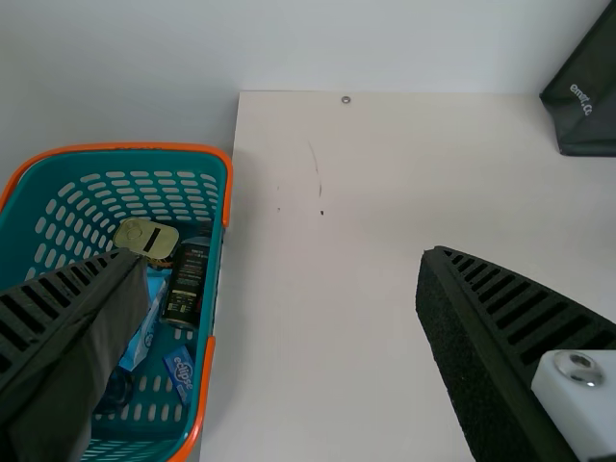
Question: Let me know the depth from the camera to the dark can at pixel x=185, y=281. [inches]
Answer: 20.9 inches.

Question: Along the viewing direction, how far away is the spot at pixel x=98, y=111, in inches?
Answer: 24.8 inches.

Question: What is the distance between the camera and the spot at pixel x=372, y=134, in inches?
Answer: 22.1 inches.

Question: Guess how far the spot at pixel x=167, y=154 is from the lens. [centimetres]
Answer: 49.9 centimetres.

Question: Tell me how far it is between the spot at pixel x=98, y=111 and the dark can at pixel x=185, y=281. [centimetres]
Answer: 34.2 centimetres.

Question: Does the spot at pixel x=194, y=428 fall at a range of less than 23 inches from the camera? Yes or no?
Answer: Yes.

